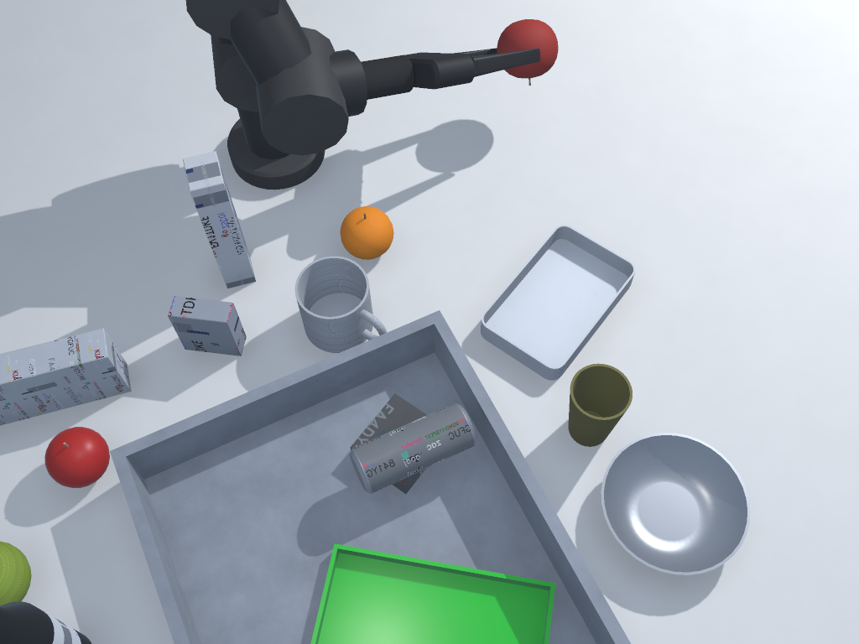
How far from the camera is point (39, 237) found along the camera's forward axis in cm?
122.9

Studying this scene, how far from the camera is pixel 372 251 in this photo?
1.166 metres

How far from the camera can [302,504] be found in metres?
1.039

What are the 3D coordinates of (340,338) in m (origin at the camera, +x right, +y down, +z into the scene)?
(-0.108, 0.020, 1.106)

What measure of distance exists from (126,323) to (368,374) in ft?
1.062

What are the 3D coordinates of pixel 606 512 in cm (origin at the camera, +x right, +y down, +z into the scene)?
(19.1, 20.7, 99.4)

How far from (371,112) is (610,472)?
0.634m

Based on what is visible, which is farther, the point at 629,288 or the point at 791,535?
the point at 629,288

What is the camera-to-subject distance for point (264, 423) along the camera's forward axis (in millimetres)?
1078

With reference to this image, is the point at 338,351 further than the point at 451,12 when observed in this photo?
No

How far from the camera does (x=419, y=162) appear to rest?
1.286 meters

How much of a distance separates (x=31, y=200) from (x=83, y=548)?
0.510m

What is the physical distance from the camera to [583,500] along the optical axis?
1040 millimetres

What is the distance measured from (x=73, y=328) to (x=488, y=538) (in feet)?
1.916

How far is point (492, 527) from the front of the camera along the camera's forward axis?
3.357ft

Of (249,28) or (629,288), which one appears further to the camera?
(629,288)

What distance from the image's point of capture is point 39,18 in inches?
56.62
